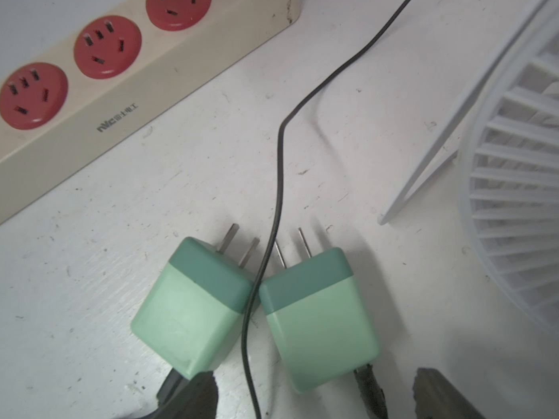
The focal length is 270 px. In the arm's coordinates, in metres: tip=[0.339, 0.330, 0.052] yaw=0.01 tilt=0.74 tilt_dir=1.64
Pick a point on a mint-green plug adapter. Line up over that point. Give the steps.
Mint-green plug adapter: pixel (187, 321)
Spot straight below the gripper: (300, 371)
Error right in the image ≈ -0.047 m
Error up in the image ≈ 0.016 m
Image right, in the arm's axes = (cos(yaw), sin(yaw)) = (cos(0.01), sin(0.01)) = (1.000, 0.010)
Image up, in the arm's axes = (-sin(yaw), cos(yaw)) = (-0.010, 1.000)
Move = error right × image right + error up × image up = -0.047 × (1.000, 0.010) + 0.016 × (-0.010, 1.000) = (-0.047, 0.016) m
New position = tip + move = (0.339, 0.330) + (-0.047, 0.016) = (0.292, 0.346) m
Length of the move = √((-0.047)² + 0.016²) = 0.050 m
Lined up to begin with (within 0.02 m)? 0.050 ≥ 0.02, so no
